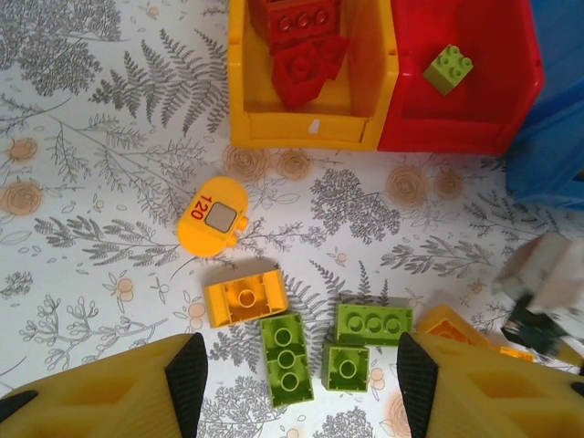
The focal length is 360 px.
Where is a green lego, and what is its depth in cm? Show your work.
Pixel: (449, 68)
Edges: (436, 58), (460, 81)
Size in pixels = √((460 - 436)² + (81 - 58)²) = 33 px
True size ≈ 3.0 cm
Depth = focal length × true size / size in pixels = 360 × 3.0 / 33 = 32.7 cm
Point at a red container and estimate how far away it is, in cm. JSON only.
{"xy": [505, 43], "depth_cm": 30.0}
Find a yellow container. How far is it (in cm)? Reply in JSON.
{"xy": [345, 119], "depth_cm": 27.8}
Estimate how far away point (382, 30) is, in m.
0.259
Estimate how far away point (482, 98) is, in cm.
32.9
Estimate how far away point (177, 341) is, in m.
0.084
